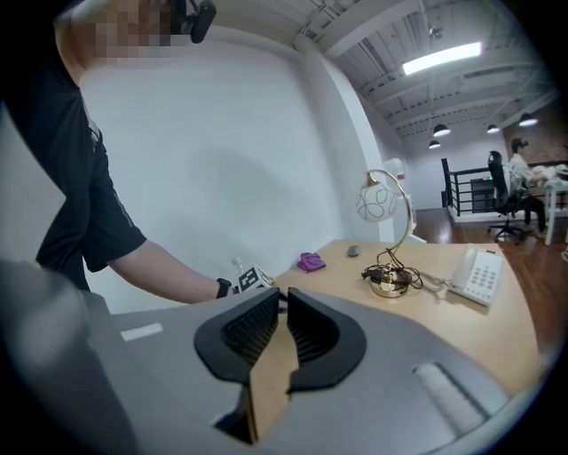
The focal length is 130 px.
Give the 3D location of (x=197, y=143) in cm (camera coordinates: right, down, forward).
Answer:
(-39.7, -37.0, 49.4)

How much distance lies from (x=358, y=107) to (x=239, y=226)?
1543 millimetres

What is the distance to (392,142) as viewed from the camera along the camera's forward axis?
279.2 centimetres

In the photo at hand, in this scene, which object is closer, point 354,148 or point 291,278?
point 291,278

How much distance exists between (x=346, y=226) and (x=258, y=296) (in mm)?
1145

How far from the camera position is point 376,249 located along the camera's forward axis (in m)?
0.643

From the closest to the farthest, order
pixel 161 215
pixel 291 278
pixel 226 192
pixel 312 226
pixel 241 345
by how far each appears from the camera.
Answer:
pixel 241 345 → pixel 161 215 → pixel 226 192 → pixel 291 278 → pixel 312 226

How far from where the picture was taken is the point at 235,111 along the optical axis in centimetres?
58.5

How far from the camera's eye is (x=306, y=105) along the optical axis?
0.895m

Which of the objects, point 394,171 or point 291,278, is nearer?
point 291,278

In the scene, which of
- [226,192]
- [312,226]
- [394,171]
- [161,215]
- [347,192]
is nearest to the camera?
[161,215]

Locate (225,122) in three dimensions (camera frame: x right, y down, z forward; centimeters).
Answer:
(-30.3, -52.9, 56.1)

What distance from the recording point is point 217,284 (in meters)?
0.283

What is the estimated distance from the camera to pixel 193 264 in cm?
48.7

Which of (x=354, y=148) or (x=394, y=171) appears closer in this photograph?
(x=354, y=148)

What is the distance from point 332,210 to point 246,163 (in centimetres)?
68.9

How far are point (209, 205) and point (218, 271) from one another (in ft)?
0.955

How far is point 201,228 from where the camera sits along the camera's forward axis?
0.513m

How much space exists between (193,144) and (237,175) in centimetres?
25.2

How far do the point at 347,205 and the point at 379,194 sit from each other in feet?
2.601

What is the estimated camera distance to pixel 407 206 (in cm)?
26.3

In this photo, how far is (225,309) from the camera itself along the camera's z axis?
68 millimetres

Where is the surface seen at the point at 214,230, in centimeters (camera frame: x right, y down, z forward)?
(-30.4, 2.6, 54.2)
